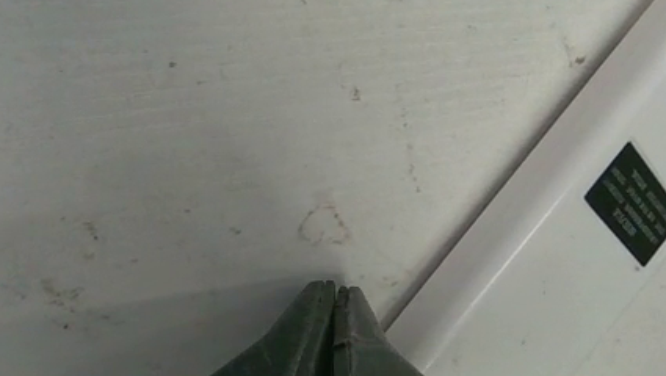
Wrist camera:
**the depth at point (251, 329) in cm?**
14.6 centimetres

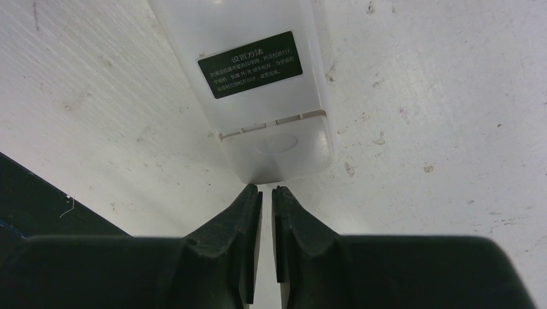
**the depth at point (433, 138) in cm?**
14.6 centimetres

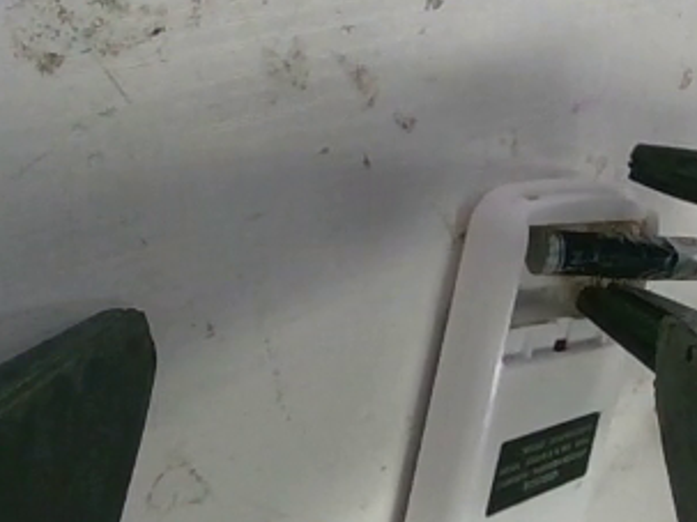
**the depth at point (403, 247) in cm?**
19.2 centimetres

